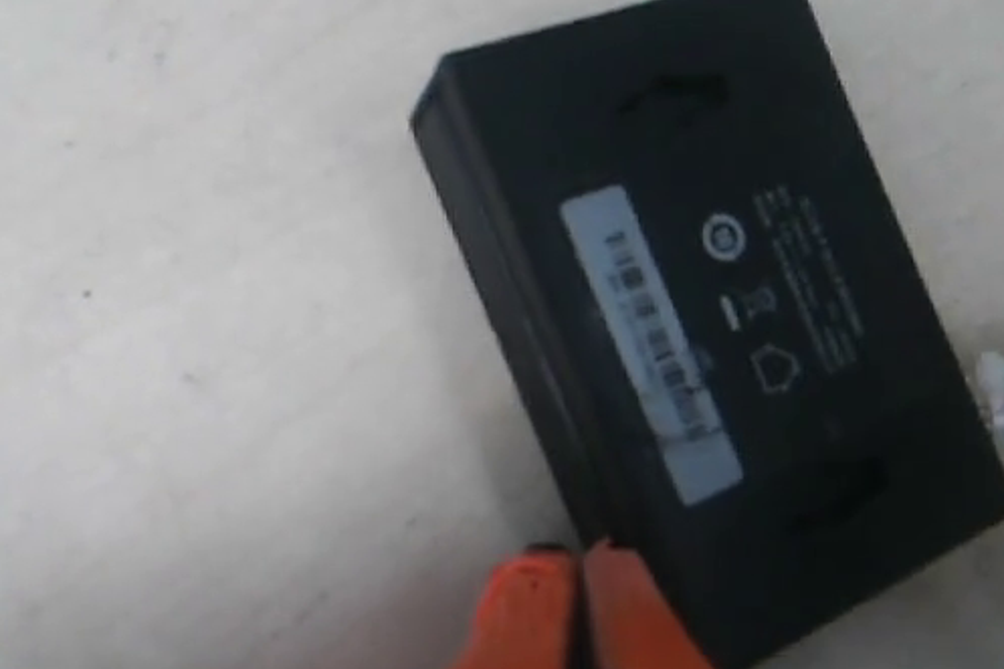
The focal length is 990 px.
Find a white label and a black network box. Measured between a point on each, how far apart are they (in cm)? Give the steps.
White label: pixel (629, 290), depth: about 11.9 cm
Black network box: pixel (716, 320), depth: about 12.2 cm
Gap in the image plane: about 1.1 cm
Depth gap = 12.2 - 11.9 = 0.3 cm
Straight-line distance = sqrt(gap in the image plane^2 + depth gap^2) = sqrt(1.1^2 + 0.3^2) = 1.1 cm
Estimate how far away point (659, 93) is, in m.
0.124
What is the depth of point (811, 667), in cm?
14.8
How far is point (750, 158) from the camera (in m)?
0.127
